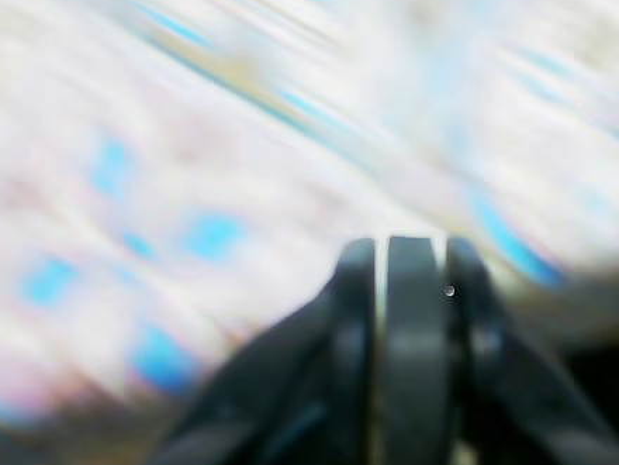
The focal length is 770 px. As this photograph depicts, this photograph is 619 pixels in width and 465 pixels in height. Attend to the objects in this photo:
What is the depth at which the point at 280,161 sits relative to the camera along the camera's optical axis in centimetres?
18.8

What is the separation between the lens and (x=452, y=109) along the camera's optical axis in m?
0.183

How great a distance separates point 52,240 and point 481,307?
128mm

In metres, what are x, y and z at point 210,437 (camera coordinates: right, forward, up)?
(-0.010, 0.080, -0.022)

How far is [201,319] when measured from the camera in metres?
0.181

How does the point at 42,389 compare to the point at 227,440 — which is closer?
the point at 227,440

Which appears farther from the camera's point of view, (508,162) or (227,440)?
(508,162)

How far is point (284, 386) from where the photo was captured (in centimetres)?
8.8

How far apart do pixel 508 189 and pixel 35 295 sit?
11.4 cm

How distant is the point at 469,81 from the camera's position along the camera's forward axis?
7.25 inches

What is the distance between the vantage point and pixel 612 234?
0.552ft

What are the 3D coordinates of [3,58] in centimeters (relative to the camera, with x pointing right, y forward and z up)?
(-7.5, 20.9, 4.2)

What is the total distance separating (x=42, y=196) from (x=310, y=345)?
123mm

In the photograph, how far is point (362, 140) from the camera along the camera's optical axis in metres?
0.185

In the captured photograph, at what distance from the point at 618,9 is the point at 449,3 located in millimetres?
40

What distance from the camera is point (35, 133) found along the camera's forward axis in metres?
0.202

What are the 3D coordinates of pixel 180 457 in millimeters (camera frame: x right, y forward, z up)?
(-13, 77, -23)

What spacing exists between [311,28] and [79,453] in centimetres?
12.0

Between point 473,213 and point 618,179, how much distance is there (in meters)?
0.034

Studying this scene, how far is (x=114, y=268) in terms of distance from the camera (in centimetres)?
18.9
